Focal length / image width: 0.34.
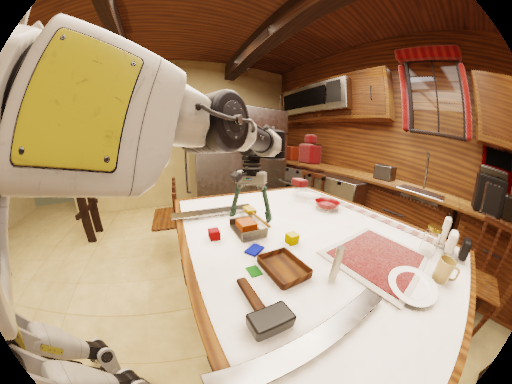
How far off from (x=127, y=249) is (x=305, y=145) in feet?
10.216

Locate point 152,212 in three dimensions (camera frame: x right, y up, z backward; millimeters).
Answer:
(-2010, -398, -2993)

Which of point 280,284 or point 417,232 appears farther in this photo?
point 417,232

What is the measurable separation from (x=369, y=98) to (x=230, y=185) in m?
2.437

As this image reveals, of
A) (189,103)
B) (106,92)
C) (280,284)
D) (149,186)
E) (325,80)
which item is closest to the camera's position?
(106,92)

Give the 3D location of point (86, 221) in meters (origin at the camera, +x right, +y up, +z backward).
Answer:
(-2.376, -0.413, -1.621)

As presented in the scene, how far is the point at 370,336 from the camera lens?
0.904 feet

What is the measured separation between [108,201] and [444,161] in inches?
219.65

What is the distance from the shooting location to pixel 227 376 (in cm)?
20.5

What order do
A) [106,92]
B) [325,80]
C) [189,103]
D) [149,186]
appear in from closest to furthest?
[106,92] → [149,186] → [189,103] → [325,80]

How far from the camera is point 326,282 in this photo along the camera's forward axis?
51.2cm

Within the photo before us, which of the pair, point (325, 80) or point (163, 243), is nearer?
point (163, 243)

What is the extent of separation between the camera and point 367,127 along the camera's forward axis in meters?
2.164

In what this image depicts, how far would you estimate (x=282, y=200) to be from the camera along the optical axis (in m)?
1.379

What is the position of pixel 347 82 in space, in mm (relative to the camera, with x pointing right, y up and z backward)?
(1322, 1583, -1956)

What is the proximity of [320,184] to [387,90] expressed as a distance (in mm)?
1602

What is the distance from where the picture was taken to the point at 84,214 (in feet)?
5.156

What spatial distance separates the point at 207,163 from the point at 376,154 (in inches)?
97.81

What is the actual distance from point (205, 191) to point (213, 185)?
5.89 inches

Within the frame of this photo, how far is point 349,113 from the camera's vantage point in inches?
85.66

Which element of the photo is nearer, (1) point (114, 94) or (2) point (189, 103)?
(1) point (114, 94)

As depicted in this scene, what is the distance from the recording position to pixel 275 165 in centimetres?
296.7

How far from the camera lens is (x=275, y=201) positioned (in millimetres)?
1352
